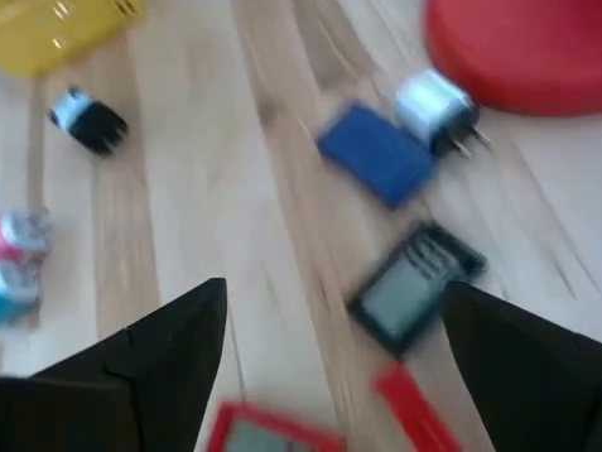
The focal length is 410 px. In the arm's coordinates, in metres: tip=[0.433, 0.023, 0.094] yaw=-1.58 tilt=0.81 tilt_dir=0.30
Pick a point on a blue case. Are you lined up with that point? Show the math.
Blue case: at (375, 150)
Where the gripper would land if it went straight down: (381, 342)
Offset right in the picture ~ 0.005 m
Offset up in the picture ~ 0.099 m
Picture right, in the arm's axes = (cos(yaw), sin(yaw)) = (cos(-1.58), sin(-1.58)) = (-0.009, -1.000)
Picture up, in the arm's axes = (-sin(yaw), cos(yaw)) = (1.000, -0.009)
Move = offset right * picture right + offset up * picture up = 0.005 * (-0.009, -1.000) + 0.099 * (1.000, -0.009) = (0.099, -0.006) m
Target = tip + move = (0.433, 0.023) + (0.099, -0.006) = (0.532, 0.017) m
Distance to move = sqrt(0.099**2 + (-0.006)**2) = 0.099 m
Lined up (within 0.02 m)? 0.099 >= 0.02, so no
